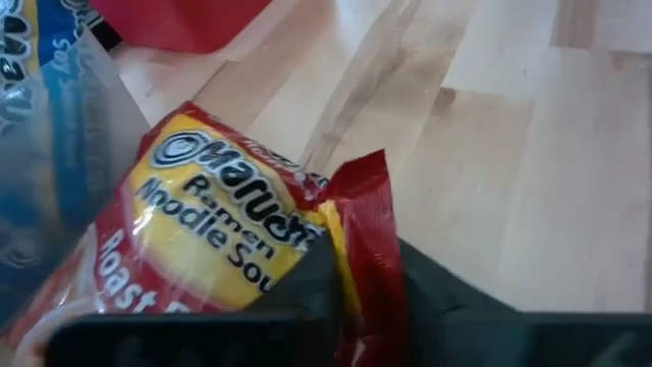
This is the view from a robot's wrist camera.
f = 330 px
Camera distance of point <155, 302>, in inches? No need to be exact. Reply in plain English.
In camera coordinates, point <155, 302> has a depth of 3 in.
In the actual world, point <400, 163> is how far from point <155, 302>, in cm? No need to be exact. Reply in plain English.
The distance separating point <400, 163> and point <155, 302> is roughly 11 cm.
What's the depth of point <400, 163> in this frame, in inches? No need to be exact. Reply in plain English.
From the lens, point <400, 163> is about 6 in away.
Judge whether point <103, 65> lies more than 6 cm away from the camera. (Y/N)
Y
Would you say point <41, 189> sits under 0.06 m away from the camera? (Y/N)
N
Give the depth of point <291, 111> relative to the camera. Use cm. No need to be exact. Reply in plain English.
Point <291, 111> appears at a camera distance of 18 cm.
